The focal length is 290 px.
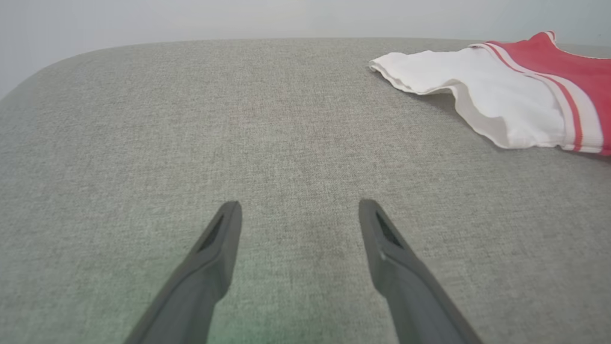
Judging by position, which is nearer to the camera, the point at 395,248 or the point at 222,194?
the point at 395,248

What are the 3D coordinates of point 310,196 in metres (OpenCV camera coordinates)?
(0.002, 0.013, 0.153)

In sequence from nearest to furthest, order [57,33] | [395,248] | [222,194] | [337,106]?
[395,248] → [222,194] → [337,106] → [57,33]

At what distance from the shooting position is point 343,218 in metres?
0.144

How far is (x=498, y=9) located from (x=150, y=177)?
0.562m

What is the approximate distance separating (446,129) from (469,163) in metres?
0.031

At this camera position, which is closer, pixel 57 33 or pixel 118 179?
pixel 118 179

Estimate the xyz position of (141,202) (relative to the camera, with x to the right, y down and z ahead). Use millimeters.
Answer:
(-87, 16, 154)

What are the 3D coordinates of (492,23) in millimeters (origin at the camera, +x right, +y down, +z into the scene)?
(308, -245, 480)

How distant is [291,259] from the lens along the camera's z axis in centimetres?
13.1

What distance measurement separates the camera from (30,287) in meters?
0.125

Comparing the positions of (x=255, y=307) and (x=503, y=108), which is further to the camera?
(x=503, y=108)

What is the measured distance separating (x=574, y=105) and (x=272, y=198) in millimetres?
197

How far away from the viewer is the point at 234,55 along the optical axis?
0.883ft

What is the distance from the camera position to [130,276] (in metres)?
0.128

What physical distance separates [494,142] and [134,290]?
0.688 ft

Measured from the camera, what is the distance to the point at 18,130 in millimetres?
204

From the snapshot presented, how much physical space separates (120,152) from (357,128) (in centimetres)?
14.8

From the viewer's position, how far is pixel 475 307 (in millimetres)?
118

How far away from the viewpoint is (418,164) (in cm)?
16.8

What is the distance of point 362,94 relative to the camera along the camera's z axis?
21.6cm

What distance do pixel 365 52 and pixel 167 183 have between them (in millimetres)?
209

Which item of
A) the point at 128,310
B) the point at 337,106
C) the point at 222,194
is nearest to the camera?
the point at 128,310
